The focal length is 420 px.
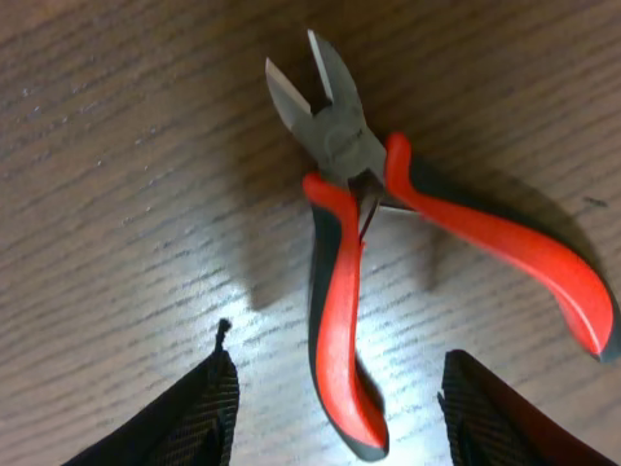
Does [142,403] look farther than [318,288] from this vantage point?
Yes

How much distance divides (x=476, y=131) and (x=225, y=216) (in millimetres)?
63

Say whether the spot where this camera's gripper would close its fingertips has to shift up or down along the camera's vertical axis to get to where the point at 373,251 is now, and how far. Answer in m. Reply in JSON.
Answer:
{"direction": "up", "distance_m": 0.030}

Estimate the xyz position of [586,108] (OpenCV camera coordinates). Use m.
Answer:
(0.063, -0.028, 0.090)

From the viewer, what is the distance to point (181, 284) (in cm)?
11.1

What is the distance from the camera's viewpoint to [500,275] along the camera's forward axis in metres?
0.11

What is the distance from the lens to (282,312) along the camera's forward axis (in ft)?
0.37

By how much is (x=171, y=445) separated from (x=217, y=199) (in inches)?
2.21

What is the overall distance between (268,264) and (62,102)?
5.9 centimetres

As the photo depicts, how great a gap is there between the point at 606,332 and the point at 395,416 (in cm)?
6.2

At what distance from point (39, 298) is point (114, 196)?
0.04 metres

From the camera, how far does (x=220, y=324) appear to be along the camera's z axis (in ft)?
0.38

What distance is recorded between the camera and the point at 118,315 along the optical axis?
0.12 metres

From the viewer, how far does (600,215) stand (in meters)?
0.10

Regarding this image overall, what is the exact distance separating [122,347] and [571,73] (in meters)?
0.13

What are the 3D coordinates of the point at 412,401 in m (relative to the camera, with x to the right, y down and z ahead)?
(0.030, 0.050, 0.122)

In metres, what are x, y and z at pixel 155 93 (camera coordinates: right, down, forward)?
(-0.034, -0.031, 0.094)

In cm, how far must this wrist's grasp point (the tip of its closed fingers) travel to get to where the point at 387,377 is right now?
3.1

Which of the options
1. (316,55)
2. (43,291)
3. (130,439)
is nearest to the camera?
(130,439)

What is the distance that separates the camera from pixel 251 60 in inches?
3.58

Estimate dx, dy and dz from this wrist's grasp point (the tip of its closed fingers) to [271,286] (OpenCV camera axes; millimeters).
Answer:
(-16, -20, 16)

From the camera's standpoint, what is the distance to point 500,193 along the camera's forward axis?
98 mm

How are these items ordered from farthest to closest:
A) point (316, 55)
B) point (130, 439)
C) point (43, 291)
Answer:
1. point (43, 291)
2. point (316, 55)
3. point (130, 439)

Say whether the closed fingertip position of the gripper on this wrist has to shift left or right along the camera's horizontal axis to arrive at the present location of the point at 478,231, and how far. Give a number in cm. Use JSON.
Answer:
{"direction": "right", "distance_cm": 3.0}

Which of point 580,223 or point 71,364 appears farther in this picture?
point 71,364

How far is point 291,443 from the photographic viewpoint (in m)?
0.13
